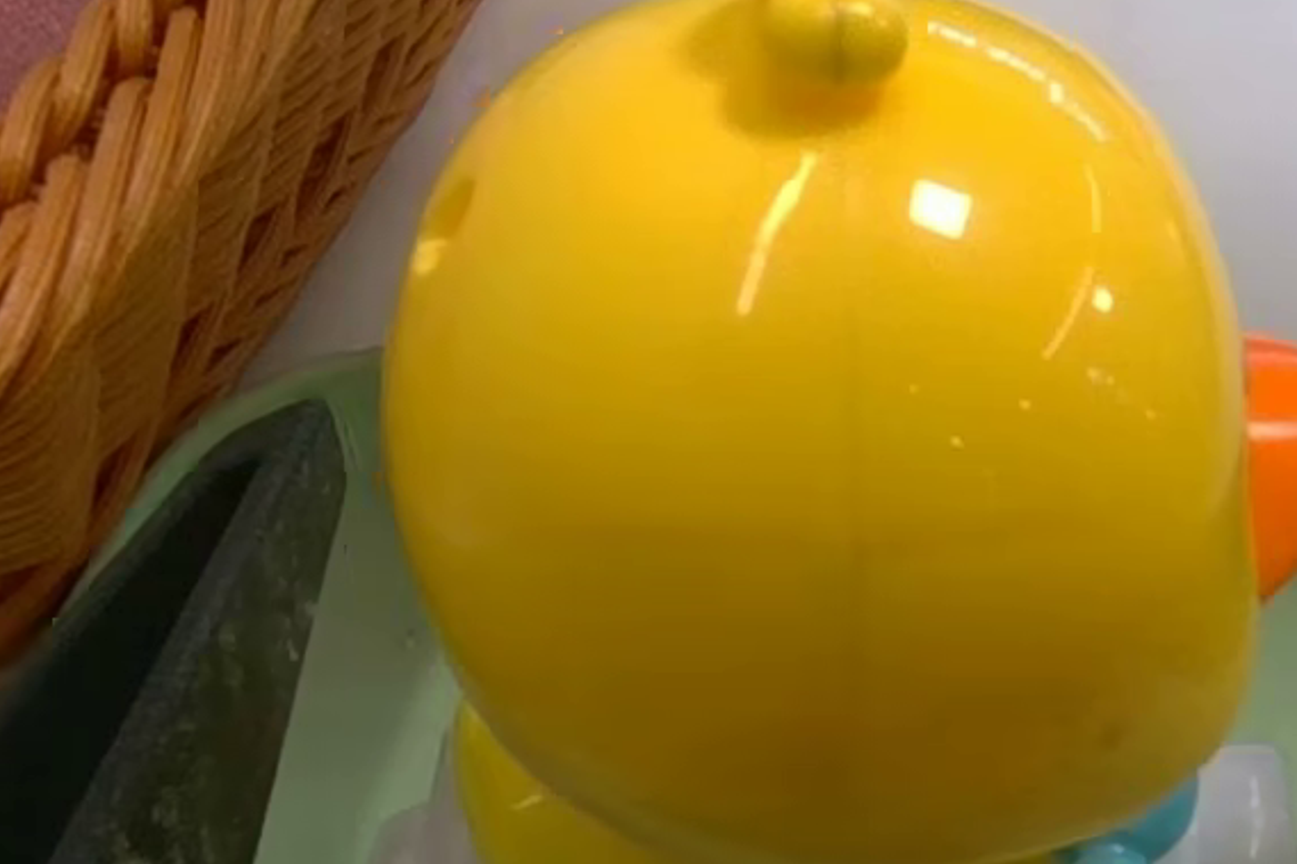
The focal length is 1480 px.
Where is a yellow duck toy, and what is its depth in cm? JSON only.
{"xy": [867, 482], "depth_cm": 6.9}
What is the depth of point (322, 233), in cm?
23.6
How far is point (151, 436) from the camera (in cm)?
19.4
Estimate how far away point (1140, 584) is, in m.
0.074
